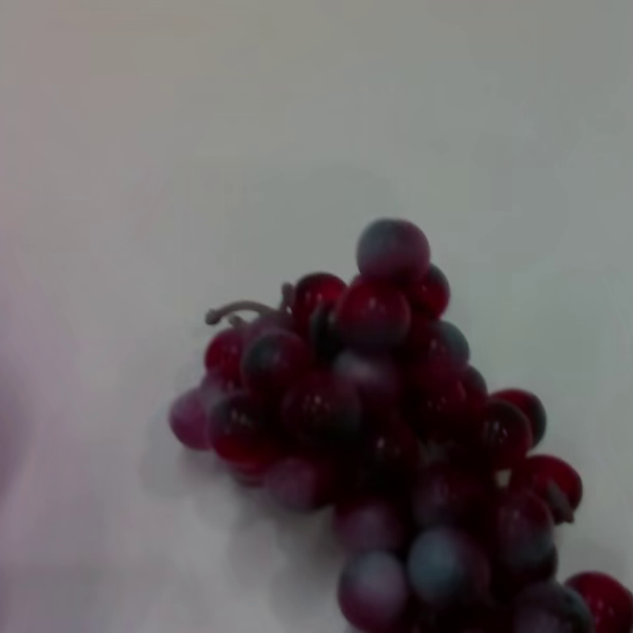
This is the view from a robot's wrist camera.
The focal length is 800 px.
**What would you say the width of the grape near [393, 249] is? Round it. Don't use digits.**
Two centimetres.

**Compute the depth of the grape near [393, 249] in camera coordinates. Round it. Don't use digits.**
Twenty centimetres.

